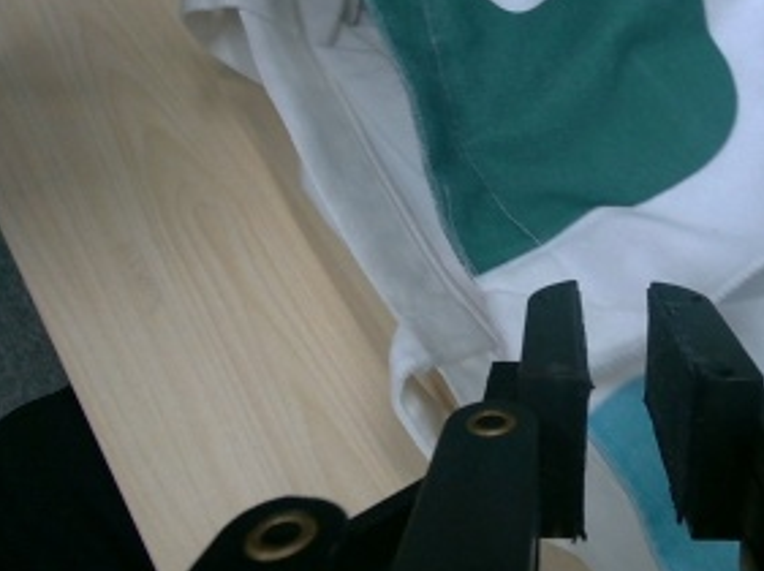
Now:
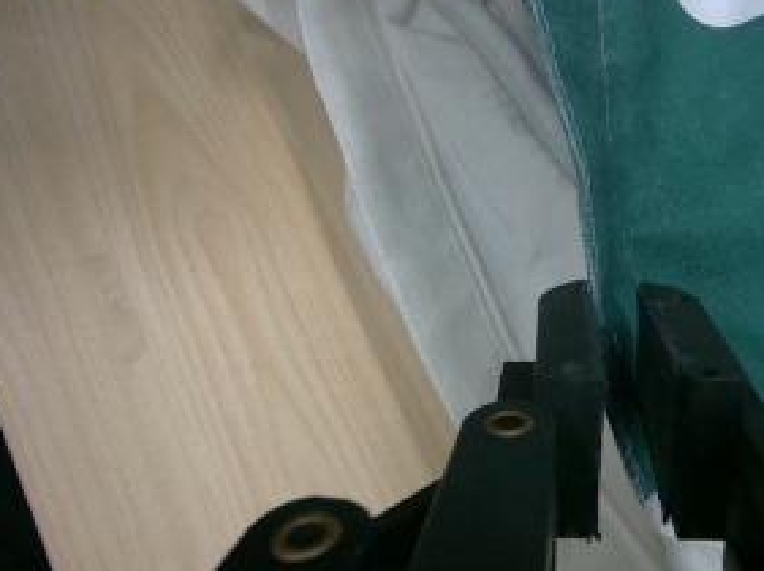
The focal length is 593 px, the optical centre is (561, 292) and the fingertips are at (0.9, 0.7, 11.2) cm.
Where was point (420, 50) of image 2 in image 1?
[343, 61]
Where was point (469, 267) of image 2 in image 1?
[393, 204]
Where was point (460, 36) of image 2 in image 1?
[372, 48]
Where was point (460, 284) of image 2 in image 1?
[388, 215]
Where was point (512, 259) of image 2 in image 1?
[419, 186]
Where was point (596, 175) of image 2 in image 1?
[427, 105]
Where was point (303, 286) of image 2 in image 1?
[276, 246]
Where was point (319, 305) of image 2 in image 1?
[289, 257]
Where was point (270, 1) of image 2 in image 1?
[236, 52]
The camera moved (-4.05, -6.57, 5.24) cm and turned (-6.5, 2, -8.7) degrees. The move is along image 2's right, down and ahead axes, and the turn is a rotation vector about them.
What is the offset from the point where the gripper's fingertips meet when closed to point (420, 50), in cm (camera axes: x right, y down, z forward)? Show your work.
In image 1: (343, 61)
Lens distortion: small
Without the rotation = (343, 61) rotated by (6.5, -2, 8.7) degrees = (352, -59)
Parallax in y = -59 - 50 = -109 px
Pixels from centre = -59 - 292 = -351 px
Depth = (focal length × move down - pixels from centre × move ahead) / parallax = (593 × (-6.57) - (-351) × 5.24) / (-109) = (-3896.01 - (-1839.24)) / (-109) = -2056.77 / (-109) = 18.9 cm
Right of the camera = (x - centre x) × depth / focal length = (420 - 561) × 18.9 / 593 = -4.5 cm
Down from the camera = (y - centre y) × depth / focal length = (50 - 292) × 18.9 / 593 = -7.7 cm
Offset = (right, down, depth) - fingertips = (-4.5, -7.7, 18.9) - (0.9, 0.7, 11.2) = (-5.4, -8.4, 7.7) cm
Would closing now pinch that exact spot? no
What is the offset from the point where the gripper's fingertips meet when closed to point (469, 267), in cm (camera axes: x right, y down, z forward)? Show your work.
In image 1: (393, 204)
Lens distortion: small
Without the rotation = (393, 204) rotated by (6.5, -2, 8.7) degrees = (387, 105)
Parallax in y = 105 - 267 = -162 px
Pixels from centre = 105 - 292 = -187 px
Depth = (focal length × move down - pixels from centre × move ahead) / parallax = (593 × (-6.57) - (-187) × 5.24) / (-162) = (-3896.01 - (-979.88)) / (-162) = -2916.13 / (-162) = 18.0 cm
Right of the camera = (x - centre x) × depth / focal length = (469 - 561) × 18.0 / 593 = -2.8 cm
Down from the camera = (y - centre y) × depth / focal length = (267 - 292) × 18.0 / 593 = -0.8 cm
Offset = (right, down, depth) - fingertips = (-2.8, -0.8, 18.0) - (0.9, 0.7, 11.2) = (-3.7, -1.5, 6.8) cm
Would closing now pinch that exact spot? no
